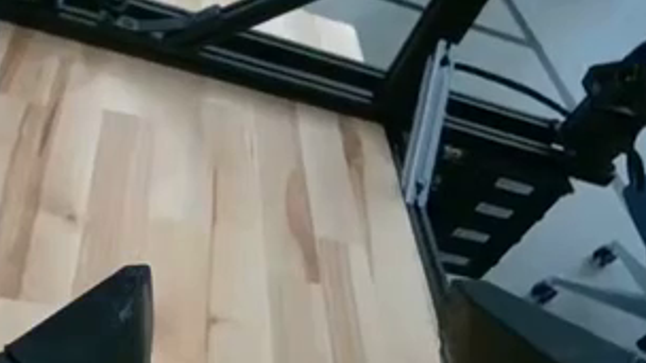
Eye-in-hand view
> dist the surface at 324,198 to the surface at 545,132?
About 0.333m.
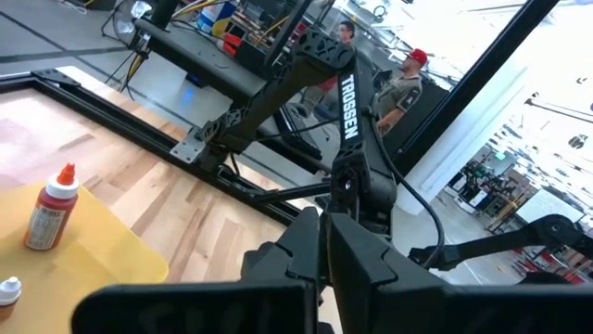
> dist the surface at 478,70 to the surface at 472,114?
About 3.690m.
